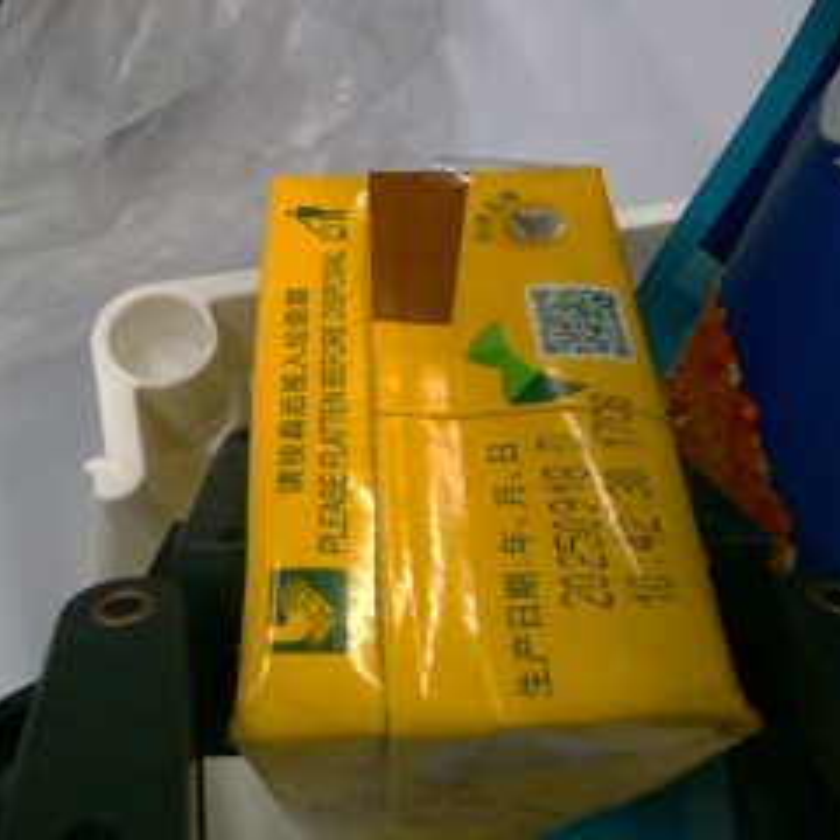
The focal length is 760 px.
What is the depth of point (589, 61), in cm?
28.2
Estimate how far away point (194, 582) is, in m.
0.077
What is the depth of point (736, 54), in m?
0.293
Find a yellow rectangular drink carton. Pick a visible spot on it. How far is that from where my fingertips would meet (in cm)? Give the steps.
Where the fingertips would meet: pixel (430, 464), depth ≈ 11.2 cm
Yellow rectangular drink carton: pixel (470, 474), depth ≈ 7.4 cm
Ahead = object depth − fingertip depth = 7.4 − 11.2 = -3.8 cm
Right of the fingertips ≈ 0.1 cm
Down from the fingertips ≈ -0.1 cm
Straight-line distance = √(ahead² + right² + down²) = √((-3.8)² + 0.1² + (-0.1)²) = 3.8 cm
